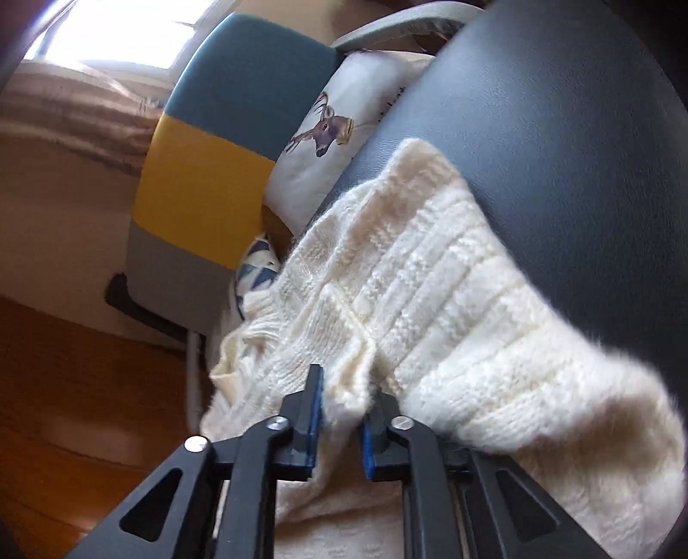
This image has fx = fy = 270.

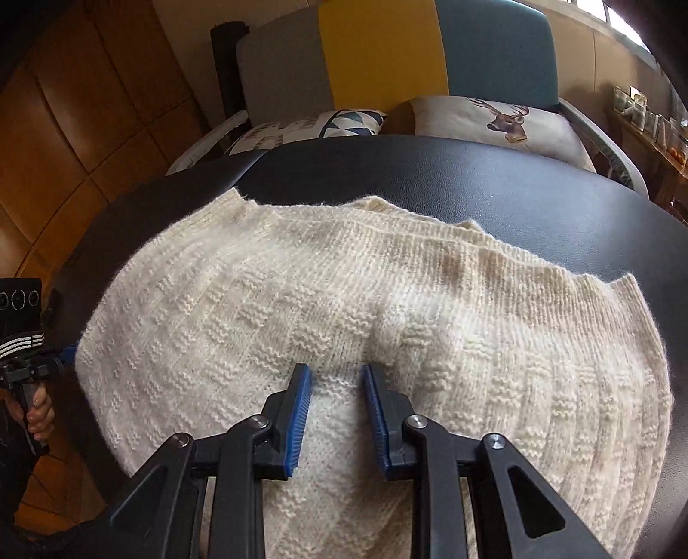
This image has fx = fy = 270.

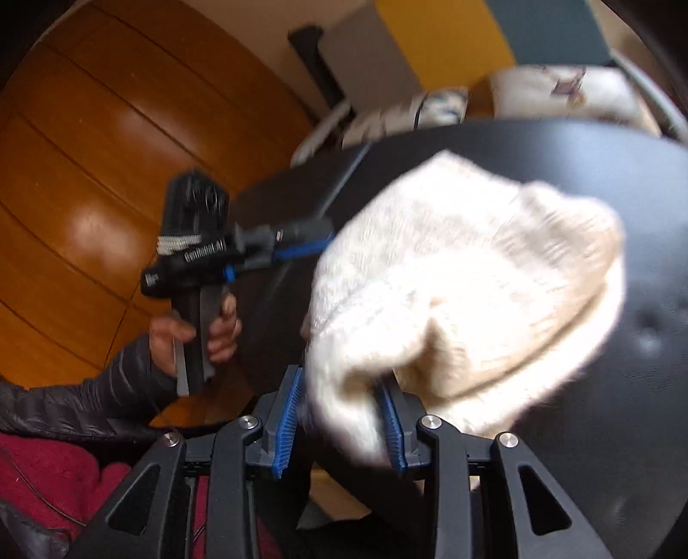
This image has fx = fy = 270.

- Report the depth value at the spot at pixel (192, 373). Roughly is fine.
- 20 cm
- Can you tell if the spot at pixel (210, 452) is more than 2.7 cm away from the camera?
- Yep
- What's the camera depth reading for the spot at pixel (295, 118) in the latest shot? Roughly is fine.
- 133 cm
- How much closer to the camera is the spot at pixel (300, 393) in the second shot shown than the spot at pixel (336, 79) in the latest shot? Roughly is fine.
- 77 cm
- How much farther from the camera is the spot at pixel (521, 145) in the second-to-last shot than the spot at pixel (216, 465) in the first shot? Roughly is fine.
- 37 cm
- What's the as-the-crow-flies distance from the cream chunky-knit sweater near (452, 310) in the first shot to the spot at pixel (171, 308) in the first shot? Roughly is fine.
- 113 cm
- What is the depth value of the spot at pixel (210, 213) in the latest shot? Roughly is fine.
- 22 cm
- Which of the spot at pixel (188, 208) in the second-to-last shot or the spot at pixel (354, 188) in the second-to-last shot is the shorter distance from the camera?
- The spot at pixel (354, 188) in the second-to-last shot
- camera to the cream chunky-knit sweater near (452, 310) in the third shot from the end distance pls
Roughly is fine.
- 9 cm
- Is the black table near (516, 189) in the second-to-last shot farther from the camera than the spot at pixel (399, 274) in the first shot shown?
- Yep
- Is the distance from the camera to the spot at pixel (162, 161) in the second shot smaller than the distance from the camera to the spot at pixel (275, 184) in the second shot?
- Nope
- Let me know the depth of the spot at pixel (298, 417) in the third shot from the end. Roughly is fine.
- 8 cm
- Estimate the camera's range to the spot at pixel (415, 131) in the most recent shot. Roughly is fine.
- 43 cm
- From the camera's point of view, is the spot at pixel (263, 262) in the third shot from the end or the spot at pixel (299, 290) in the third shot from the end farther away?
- The spot at pixel (263, 262) in the third shot from the end
